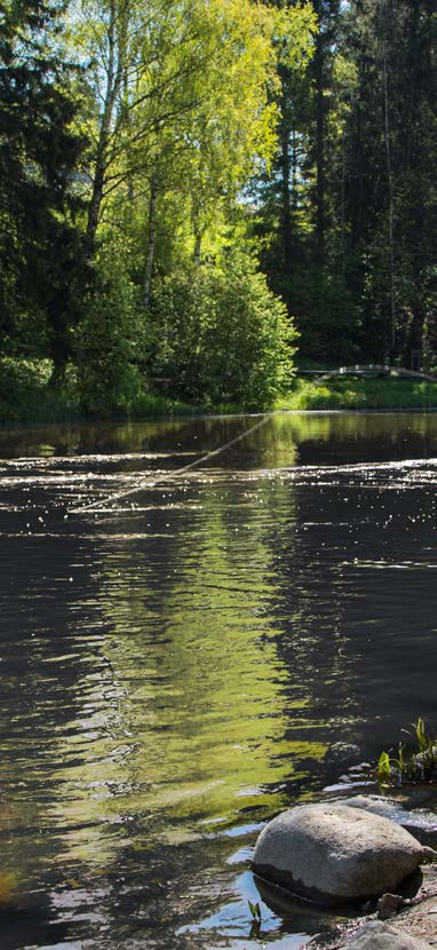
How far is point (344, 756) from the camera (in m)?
5.83
